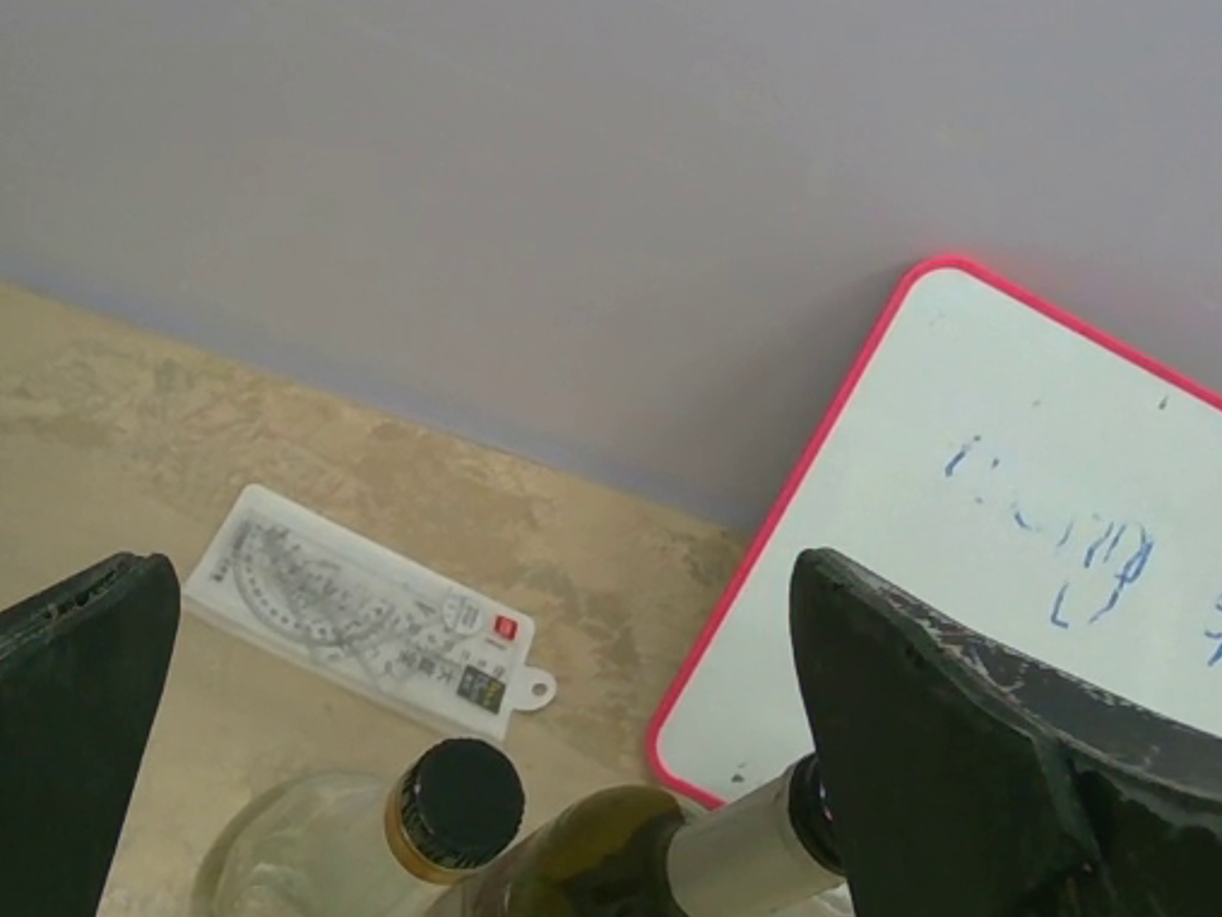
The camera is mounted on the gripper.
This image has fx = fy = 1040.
If an object at the centre and the white protractor case at (301, 588) were listed from left to right, would the white protractor case at (301, 588) be listed before or after the centre object? -> before
Should I tell someone to clear more table space for the white protractor case at (301, 588) than for the black cap at (463, 788)? -> yes
Turn this picture through a half turn: is the white protractor case at (301, 588) then on the right or left of it? -> right
Claim one says the white protractor case at (301, 588) is the smaller object; claim two says the black cap at (463, 788) is the smaller object. Which is wrong, claim one or claim two? -> claim one
